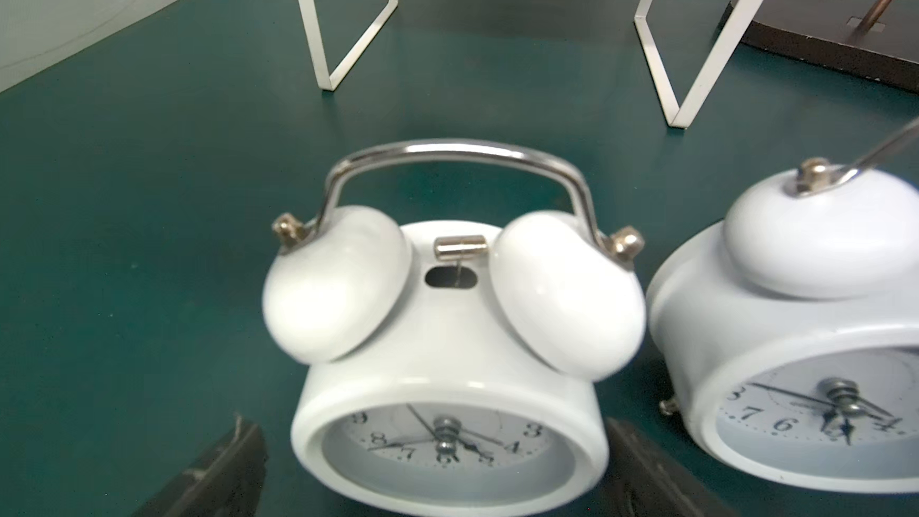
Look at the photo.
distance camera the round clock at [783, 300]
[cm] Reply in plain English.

From the lens, the round clock at [783, 300] is about 9.1 centimetres away.

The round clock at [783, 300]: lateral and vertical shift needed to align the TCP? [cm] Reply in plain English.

To line the gripper up with the round clock at [783, 300], it should move 9.1 centimetres right and 3.5 centimetres up.

